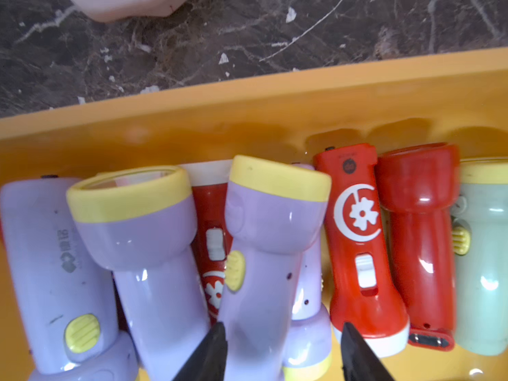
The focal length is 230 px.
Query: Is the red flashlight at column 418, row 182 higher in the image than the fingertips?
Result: Yep.
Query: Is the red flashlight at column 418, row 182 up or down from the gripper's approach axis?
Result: up
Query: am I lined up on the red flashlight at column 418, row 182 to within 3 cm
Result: Nope.
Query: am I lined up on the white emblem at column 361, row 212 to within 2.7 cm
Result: Nope.
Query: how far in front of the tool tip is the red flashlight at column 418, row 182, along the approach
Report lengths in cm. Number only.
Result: 5.6
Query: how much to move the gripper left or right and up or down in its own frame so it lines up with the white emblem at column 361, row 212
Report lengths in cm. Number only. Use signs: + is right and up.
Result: (4.5, 2.4)
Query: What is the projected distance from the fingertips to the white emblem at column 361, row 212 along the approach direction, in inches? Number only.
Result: 2.1
